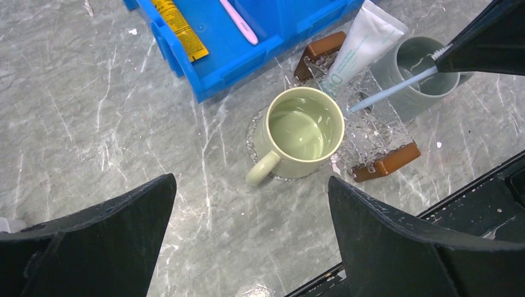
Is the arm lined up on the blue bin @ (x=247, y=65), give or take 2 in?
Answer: nope
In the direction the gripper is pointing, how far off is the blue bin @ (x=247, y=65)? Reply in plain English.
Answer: Moving straight along its axis, the tool tip reaches the level of the blue bin @ (x=247, y=65) after 235 mm.
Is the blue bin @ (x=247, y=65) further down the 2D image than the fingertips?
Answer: Nope.
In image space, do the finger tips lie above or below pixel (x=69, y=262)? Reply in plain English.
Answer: The finger tips appear above pixel (x=69, y=262) in the picture.
